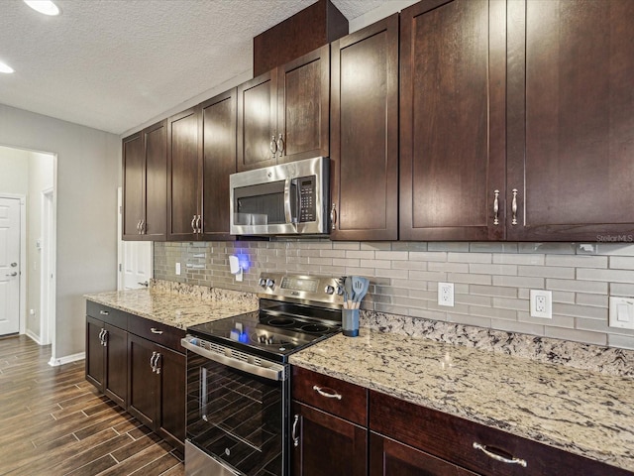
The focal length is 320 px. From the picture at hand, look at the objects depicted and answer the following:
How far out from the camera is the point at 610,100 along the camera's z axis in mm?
1040

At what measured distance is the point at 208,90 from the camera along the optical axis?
10.1 feet

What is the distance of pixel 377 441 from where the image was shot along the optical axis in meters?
1.21

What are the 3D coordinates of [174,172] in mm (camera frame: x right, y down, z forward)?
(-1197, -555, 2727)

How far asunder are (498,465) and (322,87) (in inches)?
69.7

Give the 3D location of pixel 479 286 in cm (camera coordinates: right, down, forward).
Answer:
(80, 24, 160)

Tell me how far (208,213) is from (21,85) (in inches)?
90.9

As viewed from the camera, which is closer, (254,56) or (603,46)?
(603,46)

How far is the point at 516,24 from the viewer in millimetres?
1197

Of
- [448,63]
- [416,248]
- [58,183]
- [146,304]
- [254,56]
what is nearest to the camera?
[448,63]

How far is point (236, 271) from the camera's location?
107 inches

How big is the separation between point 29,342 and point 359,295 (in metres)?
5.26

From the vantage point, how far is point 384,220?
5.08ft

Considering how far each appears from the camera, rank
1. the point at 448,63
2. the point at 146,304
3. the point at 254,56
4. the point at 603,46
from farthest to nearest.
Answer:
the point at 146,304 → the point at 254,56 → the point at 448,63 → the point at 603,46

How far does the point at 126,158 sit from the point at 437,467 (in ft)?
11.8

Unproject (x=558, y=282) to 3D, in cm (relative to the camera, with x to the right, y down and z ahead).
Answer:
(104, 19, 140)

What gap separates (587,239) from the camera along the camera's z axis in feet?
3.54

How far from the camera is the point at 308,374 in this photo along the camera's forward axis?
143cm

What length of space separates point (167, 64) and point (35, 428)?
301 cm

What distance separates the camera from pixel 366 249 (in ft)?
6.55

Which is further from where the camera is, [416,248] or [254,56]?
[254,56]

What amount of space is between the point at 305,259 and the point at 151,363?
133cm
